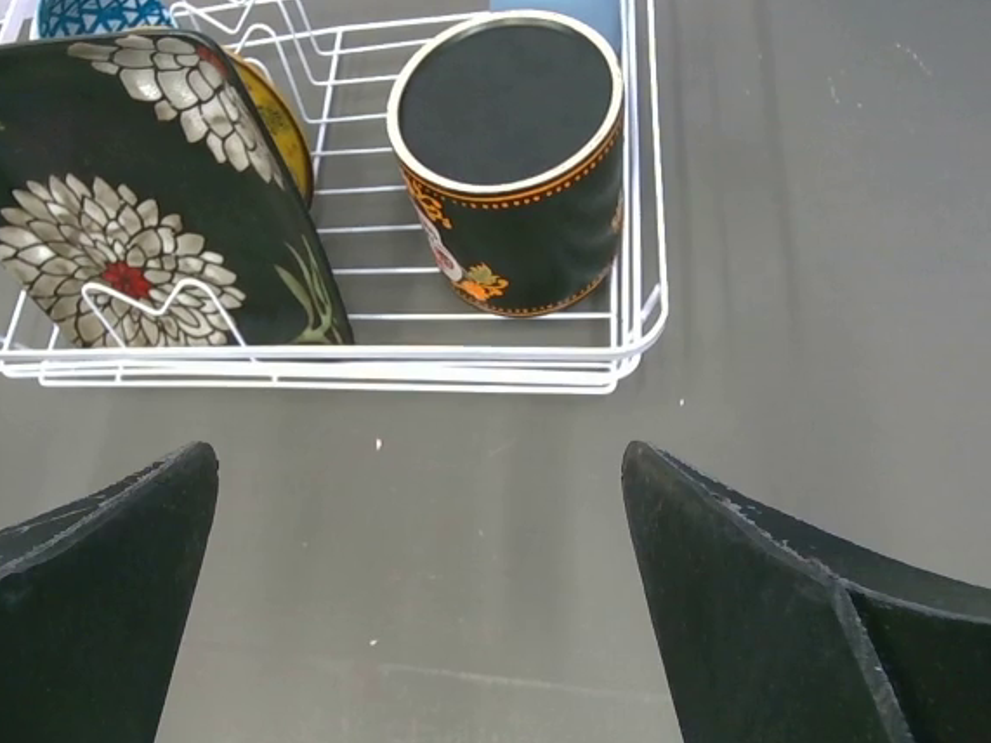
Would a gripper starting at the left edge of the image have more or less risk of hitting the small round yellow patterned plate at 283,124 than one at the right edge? more
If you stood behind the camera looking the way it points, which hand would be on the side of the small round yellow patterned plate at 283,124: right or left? left
